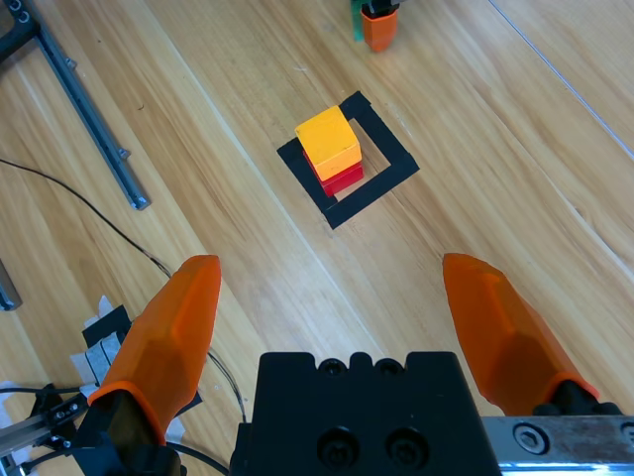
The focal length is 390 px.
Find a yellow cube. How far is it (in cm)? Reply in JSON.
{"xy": [327, 136], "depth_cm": 30.8}
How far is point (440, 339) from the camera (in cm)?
35.4
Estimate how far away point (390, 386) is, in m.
0.076
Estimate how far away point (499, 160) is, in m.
0.361
